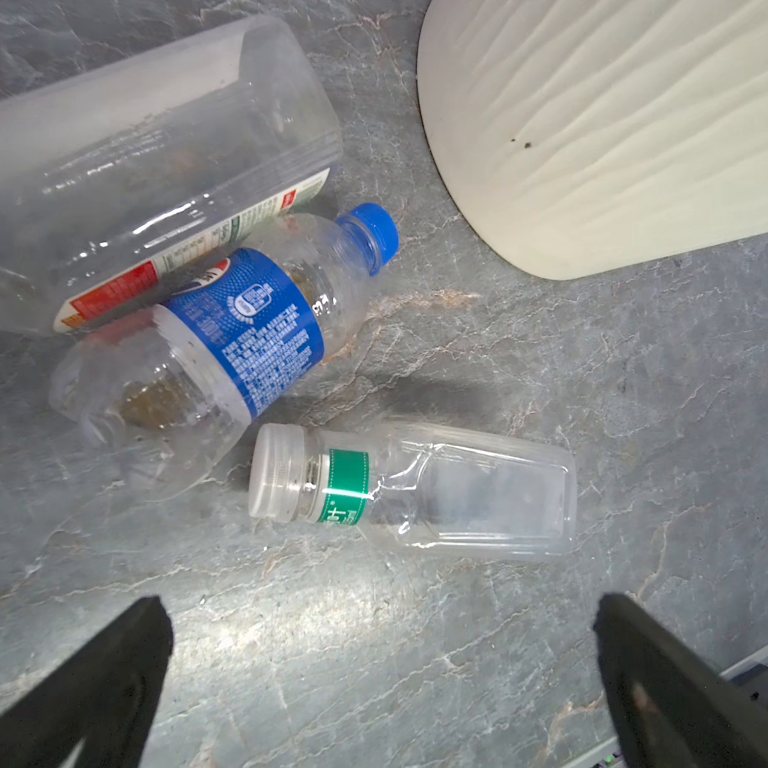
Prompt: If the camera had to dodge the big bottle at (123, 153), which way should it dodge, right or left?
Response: right

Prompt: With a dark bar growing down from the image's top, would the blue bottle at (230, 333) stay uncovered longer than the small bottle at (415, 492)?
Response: no

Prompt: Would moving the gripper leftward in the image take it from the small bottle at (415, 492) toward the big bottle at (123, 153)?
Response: yes

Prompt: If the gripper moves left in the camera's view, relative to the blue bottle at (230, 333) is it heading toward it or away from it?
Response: toward it

